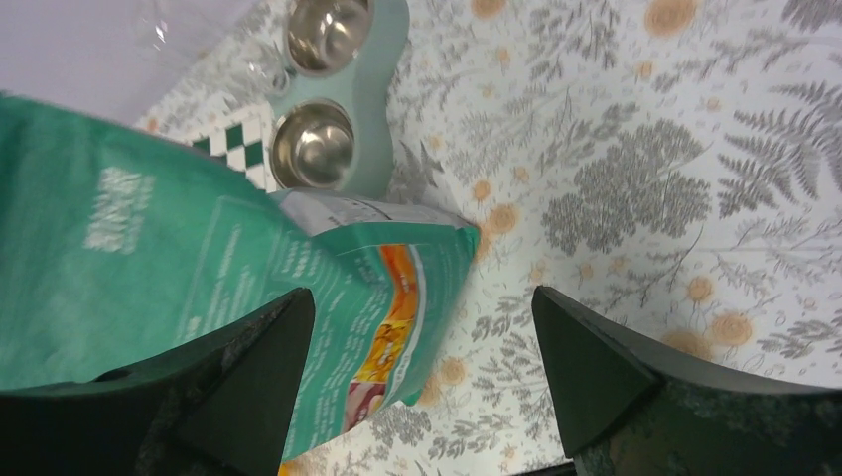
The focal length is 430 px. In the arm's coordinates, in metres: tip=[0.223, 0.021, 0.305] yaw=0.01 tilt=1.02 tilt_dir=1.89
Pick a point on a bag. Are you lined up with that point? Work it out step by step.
Bag: pixel (150, 248)
Going straight down, the gripper lands at: (566, 280)
Gap right in the image ≈ -0.154 m
Gap up in the image ≈ 0.021 m
Image right, in the arm's axes = (cos(yaw), sin(yaw)) = (cos(0.01), sin(0.01)) = (1.000, 0.010)
Image up, in the arm's axes = (-sin(yaw), cos(yaw)) = (-0.010, 1.000)
Move = gap right × image right + gap up × image up = -0.154 × (1.000, 0.010) + 0.021 × (-0.010, 1.000) = (-0.154, 0.019) m
Target = tip + move = (0.223, 0.021) + (-0.154, 0.019) = (0.069, 0.040) m
Distance to move = √((-0.154)² + 0.019²) = 0.155 m
Lined up (within 0.02 m)? 0.155 ≥ 0.02, so no
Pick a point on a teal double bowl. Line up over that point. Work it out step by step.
Teal double bowl: pixel (332, 154)
Going straight down, the gripper lands at: (566, 280)
Gap right in the image ≈ -0.269 m
Gap up in the image ≈ 0.156 m
Image right, in the arm's axes = (cos(yaw), sin(yaw)) = (cos(0.01), sin(0.01)) = (1.000, 0.010)
Image up, in the arm's axes = (-sin(yaw), cos(yaw)) = (-0.010, 1.000)
Move = gap right × image right + gap up × image up = -0.269 × (1.000, 0.010) + 0.156 × (-0.010, 1.000) = (-0.271, 0.153) m
Target = tip + move = (0.223, 0.021) + (-0.271, 0.153) = (-0.048, 0.174) m
Distance to move = √((-0.271)² + 0.153²) = 0.311 m
Lined up before moving (within 0.02 m)? 0.311 ≥ 0.02, so no
